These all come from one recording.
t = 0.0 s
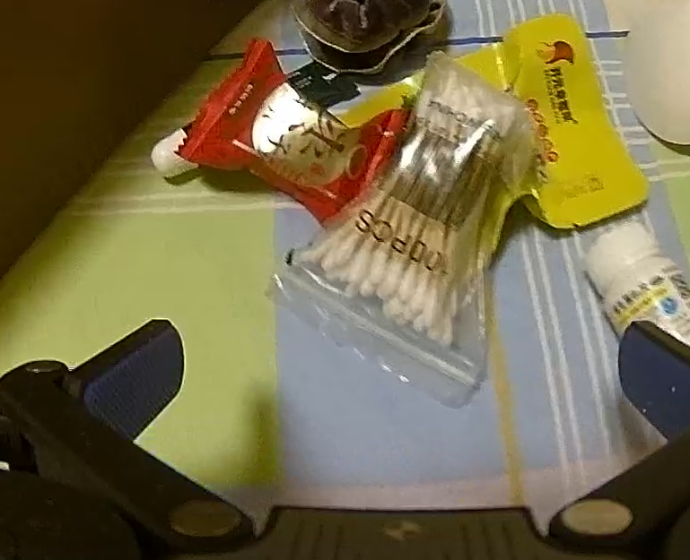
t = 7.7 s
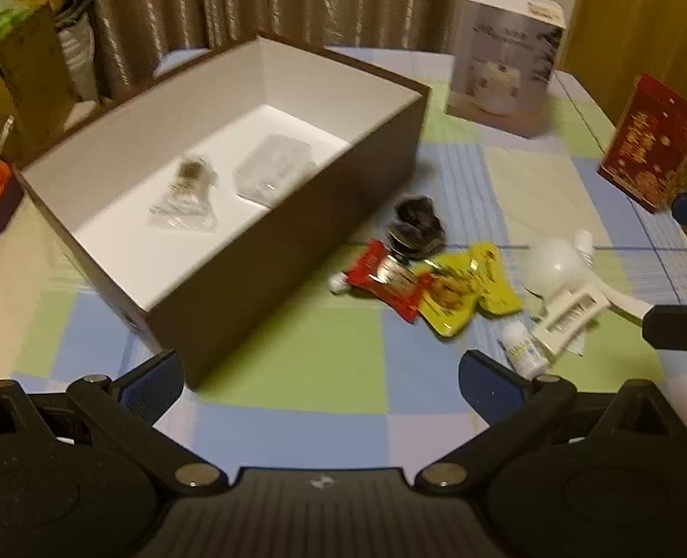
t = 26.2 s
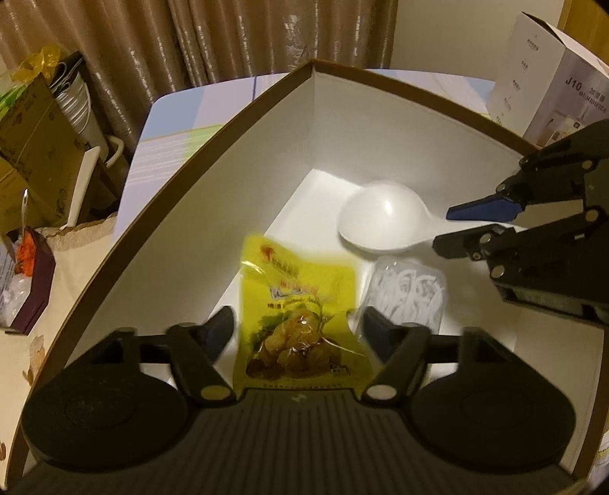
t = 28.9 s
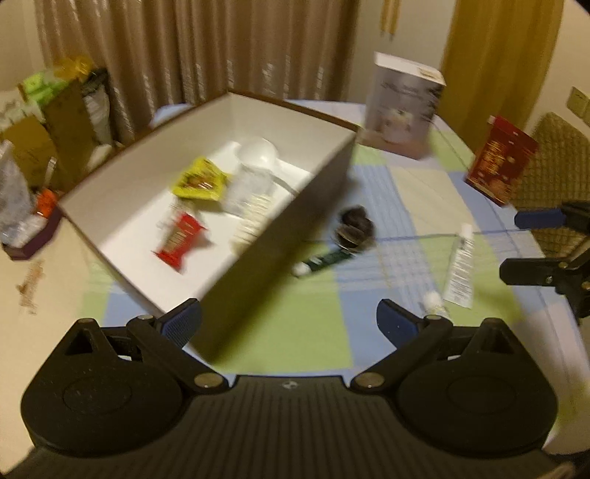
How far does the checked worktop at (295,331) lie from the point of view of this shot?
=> about 29.3 centimeters
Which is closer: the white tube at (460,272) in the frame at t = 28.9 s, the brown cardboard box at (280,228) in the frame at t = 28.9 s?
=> the brown cardboard box
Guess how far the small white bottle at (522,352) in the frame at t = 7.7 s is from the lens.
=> about 33.4 centimeters
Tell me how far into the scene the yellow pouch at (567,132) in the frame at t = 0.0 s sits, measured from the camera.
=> about 22.5 centimeters
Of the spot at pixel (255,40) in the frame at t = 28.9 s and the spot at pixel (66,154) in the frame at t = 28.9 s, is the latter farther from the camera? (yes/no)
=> no
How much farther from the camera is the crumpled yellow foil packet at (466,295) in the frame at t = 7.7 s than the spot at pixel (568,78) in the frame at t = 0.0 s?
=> 13.7 centimeters
